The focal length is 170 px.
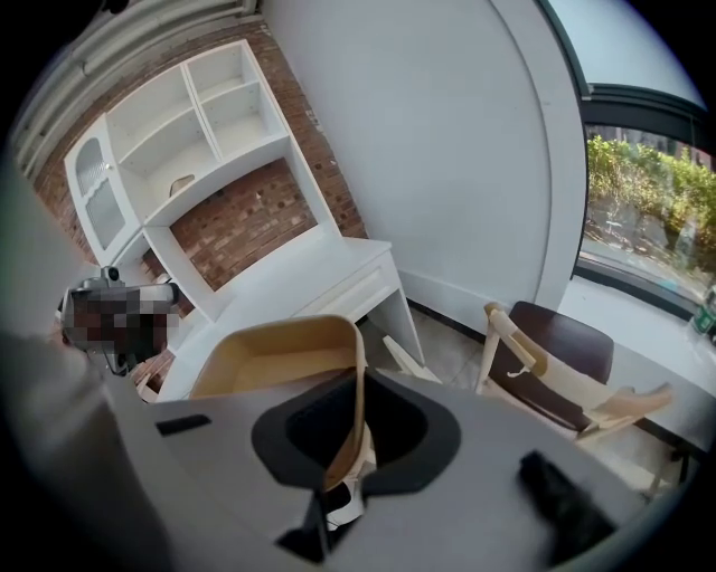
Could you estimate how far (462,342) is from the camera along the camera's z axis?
86.9cm

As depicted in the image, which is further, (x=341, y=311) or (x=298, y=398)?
(x=341, y=311)

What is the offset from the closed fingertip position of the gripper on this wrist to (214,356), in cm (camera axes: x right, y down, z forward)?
(-15.1, 2.5, 3.3)

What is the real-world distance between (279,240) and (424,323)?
1.082m

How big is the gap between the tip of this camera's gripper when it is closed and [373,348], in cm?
109.1

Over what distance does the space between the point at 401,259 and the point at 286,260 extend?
0.694 metres

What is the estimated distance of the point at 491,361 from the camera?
330 millimetres

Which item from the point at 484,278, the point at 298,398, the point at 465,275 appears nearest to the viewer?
the point at 298,398

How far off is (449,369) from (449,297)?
15.37 inches

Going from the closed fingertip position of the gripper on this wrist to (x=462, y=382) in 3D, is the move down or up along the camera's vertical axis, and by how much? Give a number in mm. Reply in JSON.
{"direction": "down", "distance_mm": 441}

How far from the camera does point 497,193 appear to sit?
403mm

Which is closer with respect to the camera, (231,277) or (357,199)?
(231,277)

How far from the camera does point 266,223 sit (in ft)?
2.877

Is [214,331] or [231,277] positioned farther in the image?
[231,277]

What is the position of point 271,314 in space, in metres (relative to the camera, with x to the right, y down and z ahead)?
(-0.254, 0.085, 0.443)

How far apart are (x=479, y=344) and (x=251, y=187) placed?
1.562 m

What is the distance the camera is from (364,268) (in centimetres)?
47.7

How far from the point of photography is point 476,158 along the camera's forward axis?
0.388 m

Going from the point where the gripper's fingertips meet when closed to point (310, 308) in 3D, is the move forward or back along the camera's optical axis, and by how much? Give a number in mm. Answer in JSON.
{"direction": "forward", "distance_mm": 321}

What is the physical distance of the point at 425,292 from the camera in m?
1.022

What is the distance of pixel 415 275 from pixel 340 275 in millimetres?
681

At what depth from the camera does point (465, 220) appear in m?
0.556

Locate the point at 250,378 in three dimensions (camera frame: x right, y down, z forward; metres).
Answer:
(-0.122, 0.104, 0.153)

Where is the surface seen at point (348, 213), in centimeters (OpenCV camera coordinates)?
(-8.3, -48.8, 110.9)

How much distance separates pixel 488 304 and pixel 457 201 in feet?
1.495

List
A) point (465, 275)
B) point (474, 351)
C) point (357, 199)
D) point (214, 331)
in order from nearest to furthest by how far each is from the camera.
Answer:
point (214, 331) < point (465, 275) < point (474, 351) < point (357, 199)

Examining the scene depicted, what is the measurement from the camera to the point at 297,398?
64 mm
